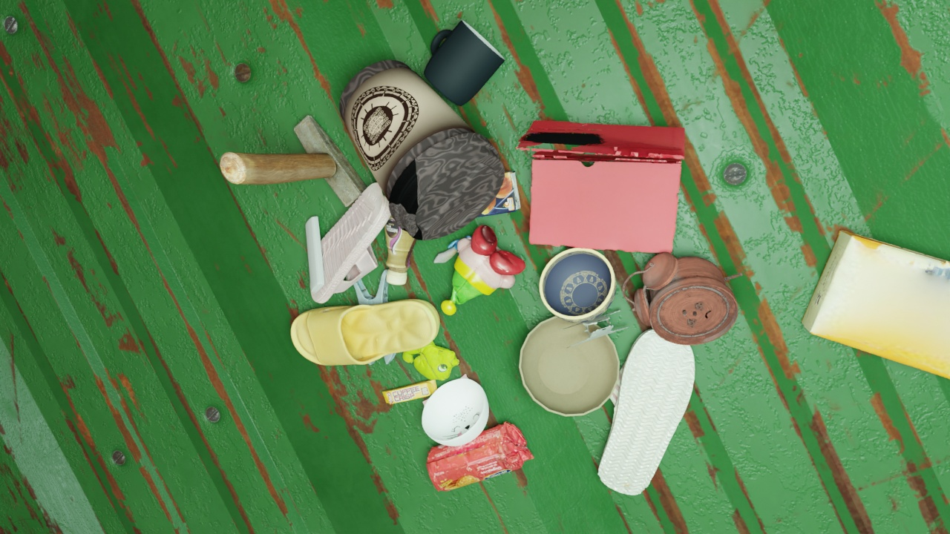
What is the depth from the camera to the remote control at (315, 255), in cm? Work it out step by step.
Edges: (311, 216), (318, 292)
Actual span across the view ~ 12.4 cm
Span in pixels = sqrt((318 - 311)**2 + (292 - 216)**2) = 76 px
Focal length ~ 680 px
Distance = focal length * actual span / span in pixels = 680 * 12.4 / 76 = 110.9 cm
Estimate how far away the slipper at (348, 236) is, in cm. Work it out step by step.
Edges: (377, 183), (317, 302)
Actual span across the view ~ 21.4 cm
Span in pixels = sqrt((377 - 317)**2 + (302 - 183)**2) = 133 px
Distance = focal length * actual span / span in pixels = 680 * 21.4 / 133 = 109.4 cm
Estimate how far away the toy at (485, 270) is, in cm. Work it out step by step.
Edges: (440, 304), (525, 265)
Actual span across the view ~ 14.5 cm
Span in pixels = sqrt((525 - 440)**2 + (304 - 265)**2) = 94 px
Distance = focal length * actual span / span in pixels = 680 * 14.5 / 94 = 104.9 cm
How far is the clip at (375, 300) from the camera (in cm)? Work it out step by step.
Edges: (382, 272), (391, 361)
Actual span across the view ~ 14.9 cm
Span in pixels = sqrt((391 - 382)**2 + (361 - 272)**2) = 89 px
Distance = focal length * actual span / span in pixels = 680 * 14.9 / 89 = 113.8 cm
